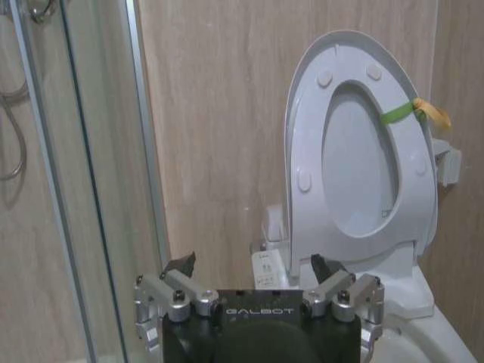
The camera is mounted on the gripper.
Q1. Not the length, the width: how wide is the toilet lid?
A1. 37.2 centimeters.

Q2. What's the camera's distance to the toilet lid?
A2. 68.8 centimeters.

